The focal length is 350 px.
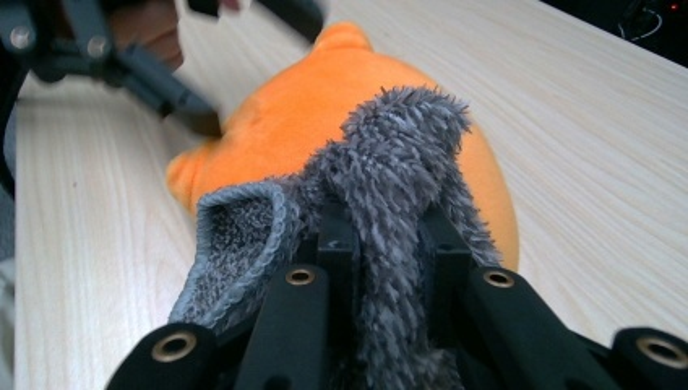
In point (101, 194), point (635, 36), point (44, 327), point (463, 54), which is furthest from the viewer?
point (635, 36)

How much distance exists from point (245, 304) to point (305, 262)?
0.02m

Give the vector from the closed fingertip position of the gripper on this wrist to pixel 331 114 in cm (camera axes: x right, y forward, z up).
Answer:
(-1.3, 0.2, 3.3)

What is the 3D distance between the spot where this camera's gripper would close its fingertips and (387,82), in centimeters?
4.7

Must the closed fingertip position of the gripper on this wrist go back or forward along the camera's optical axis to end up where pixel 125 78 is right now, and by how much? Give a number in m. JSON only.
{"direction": "forward", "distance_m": 0.019}

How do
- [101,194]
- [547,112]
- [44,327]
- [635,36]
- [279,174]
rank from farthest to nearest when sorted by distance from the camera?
[635,36] > [547,112] > [101,194] > [44,327] > [279,174]

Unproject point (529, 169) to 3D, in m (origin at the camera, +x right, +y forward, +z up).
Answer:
(0.138, 0.261, 0.019)

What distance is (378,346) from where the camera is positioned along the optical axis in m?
0.07

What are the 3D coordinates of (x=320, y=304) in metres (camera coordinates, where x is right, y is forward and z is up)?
(-0.004, 0.061, -0.019)

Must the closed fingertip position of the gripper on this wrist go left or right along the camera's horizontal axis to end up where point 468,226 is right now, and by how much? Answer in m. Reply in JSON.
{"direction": "right", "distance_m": 0.024}

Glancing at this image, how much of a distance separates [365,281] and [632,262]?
0.22m

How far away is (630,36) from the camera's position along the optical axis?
139.4 cm

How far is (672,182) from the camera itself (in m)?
0.26

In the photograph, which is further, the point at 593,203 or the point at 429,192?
the point at 593,203

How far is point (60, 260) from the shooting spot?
193 millimetres

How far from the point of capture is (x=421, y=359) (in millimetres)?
72

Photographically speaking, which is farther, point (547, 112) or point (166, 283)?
point (547, 112)

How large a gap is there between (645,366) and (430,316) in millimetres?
34

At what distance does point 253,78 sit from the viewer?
0.32m

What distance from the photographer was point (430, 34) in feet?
1.30

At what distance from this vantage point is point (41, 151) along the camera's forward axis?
246 mm

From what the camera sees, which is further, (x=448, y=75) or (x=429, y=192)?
(x=448, y=75)

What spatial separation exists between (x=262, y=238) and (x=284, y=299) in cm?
3.7

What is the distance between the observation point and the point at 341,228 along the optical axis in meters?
0.08

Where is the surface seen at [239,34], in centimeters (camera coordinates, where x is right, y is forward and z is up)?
(-11.1, 37.4, 17.0)

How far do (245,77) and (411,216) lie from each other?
0.934 feet

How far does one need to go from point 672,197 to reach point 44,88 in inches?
19.54
